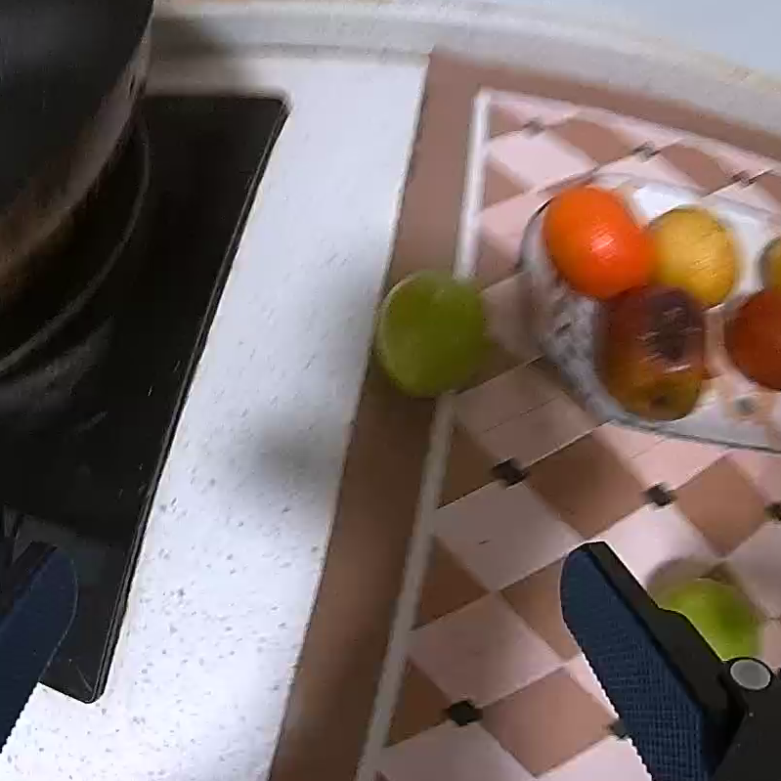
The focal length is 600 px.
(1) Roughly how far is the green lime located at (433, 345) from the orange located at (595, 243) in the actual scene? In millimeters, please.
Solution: 96 millimeters.
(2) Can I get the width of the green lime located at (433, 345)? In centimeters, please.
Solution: 5.2 centimeters.
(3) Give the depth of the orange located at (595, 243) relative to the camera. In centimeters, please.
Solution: 26.4 centimeters.
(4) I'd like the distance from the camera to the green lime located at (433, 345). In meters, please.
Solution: 0.271 meters.
